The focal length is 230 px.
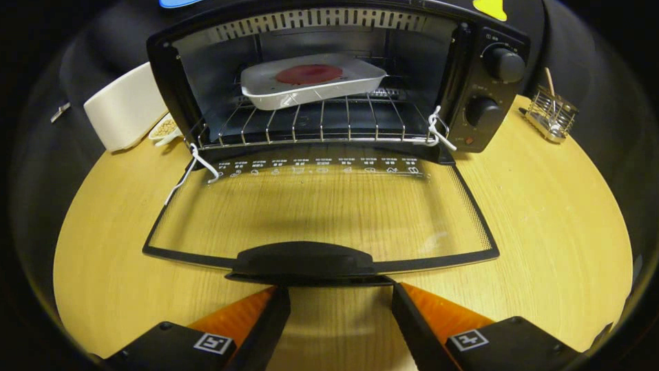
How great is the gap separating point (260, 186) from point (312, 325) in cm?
15.7

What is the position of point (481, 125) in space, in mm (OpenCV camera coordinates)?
(148, -71, 179)

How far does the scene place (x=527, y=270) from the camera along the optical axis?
135 mm

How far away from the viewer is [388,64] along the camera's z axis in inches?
11.33

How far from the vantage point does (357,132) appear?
204 millimetres

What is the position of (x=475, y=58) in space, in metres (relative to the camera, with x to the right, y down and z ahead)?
(0.118, -0.125, 0.130)

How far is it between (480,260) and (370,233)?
0.103m

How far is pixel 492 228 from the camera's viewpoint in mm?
173

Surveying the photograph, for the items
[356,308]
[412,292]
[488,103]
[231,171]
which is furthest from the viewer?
[231,171]

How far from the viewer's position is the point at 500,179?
0.216 meters

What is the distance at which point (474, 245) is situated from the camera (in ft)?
0.536

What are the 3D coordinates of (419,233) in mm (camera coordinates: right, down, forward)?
(77, 46, 178)

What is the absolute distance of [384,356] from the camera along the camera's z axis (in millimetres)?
109

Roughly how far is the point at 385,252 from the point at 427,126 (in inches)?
5.45

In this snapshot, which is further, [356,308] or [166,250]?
[166,250]

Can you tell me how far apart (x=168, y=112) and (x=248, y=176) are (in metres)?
0.311

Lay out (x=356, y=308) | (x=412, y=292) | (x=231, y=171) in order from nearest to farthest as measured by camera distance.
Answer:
(x=412, y=292)
(x=356, y=308)
(x=231, y=171)

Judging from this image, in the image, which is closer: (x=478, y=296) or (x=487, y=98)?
(x=478, y=296)

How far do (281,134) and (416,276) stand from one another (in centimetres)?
18.3

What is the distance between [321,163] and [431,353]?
0.216 m

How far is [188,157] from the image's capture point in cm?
27.1

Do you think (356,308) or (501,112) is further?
(501,112)

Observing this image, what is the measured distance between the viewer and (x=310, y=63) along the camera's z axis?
0.830ft
